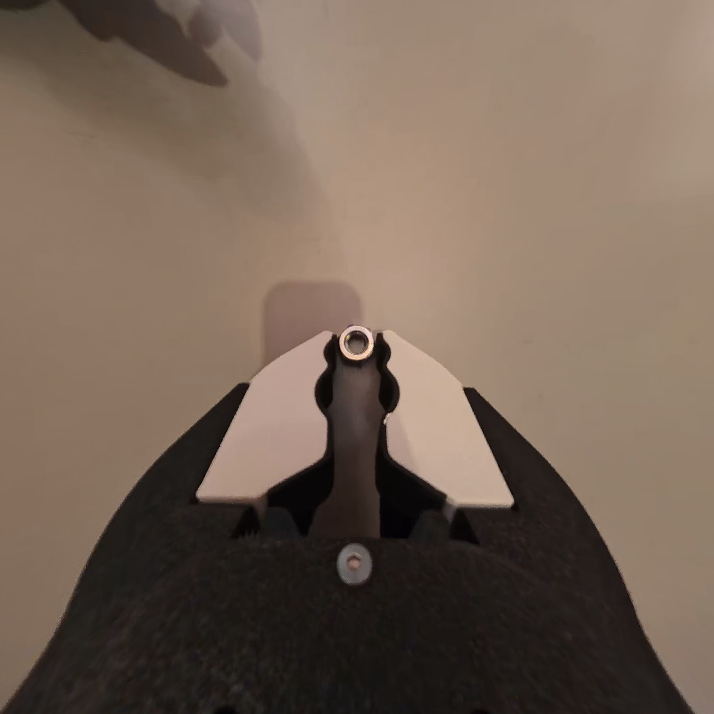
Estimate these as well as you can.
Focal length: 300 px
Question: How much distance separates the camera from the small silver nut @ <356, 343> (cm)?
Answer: 14.6 cm.

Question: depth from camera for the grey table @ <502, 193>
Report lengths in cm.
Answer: 15.3 cm.

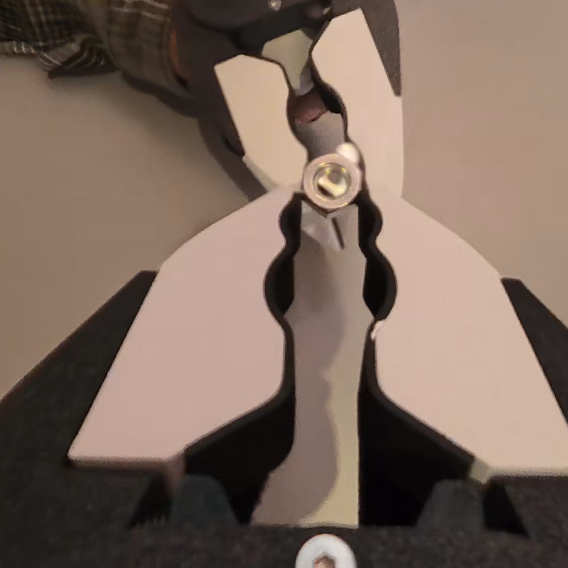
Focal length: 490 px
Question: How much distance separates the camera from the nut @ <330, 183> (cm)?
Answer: 13.9 cm.

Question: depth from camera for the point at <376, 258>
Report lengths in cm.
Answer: 9.8 cm.

